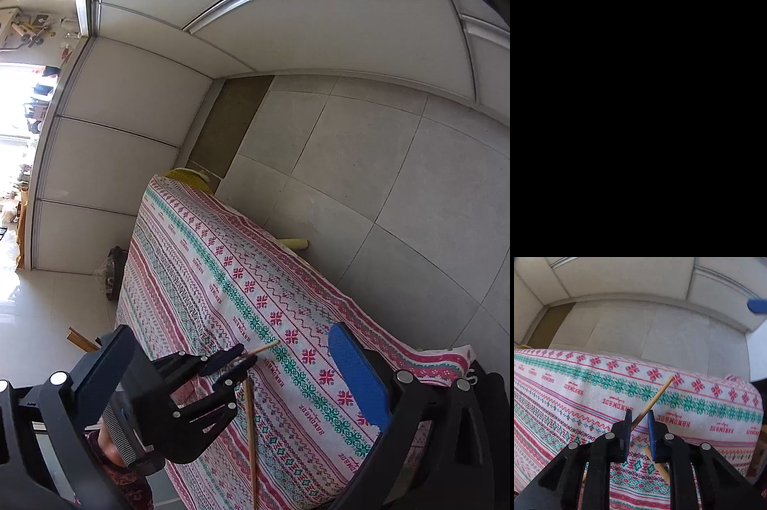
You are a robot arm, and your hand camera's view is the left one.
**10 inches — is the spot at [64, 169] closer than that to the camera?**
no

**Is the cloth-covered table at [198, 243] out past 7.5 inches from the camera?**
yes

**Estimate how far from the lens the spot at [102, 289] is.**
Maybe 108.7 centimetres.

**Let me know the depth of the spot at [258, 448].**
Close to 23.8 centimetres.

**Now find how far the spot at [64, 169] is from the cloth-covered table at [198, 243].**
91.3 centimetres

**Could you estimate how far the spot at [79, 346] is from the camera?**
I'd say 27.7 centimetres.

